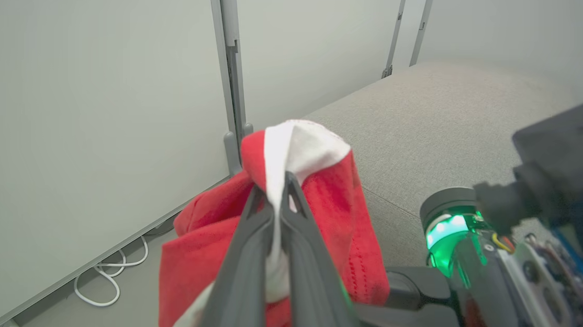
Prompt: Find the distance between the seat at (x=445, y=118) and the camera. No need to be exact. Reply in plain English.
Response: I'd estimate 58 cm.

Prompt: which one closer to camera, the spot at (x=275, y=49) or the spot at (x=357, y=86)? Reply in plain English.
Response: Going with the spot at (x=275, y=49).

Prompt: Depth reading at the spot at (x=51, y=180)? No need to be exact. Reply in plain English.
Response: Roughly 48 cm from the viewpoint.

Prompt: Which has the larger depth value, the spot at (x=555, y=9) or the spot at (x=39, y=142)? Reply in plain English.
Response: The spot at (x=555, y=9), it's more distant.

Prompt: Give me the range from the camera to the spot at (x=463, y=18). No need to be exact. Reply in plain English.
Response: The camera is 117 cm from the spot at (x=463, y=18).

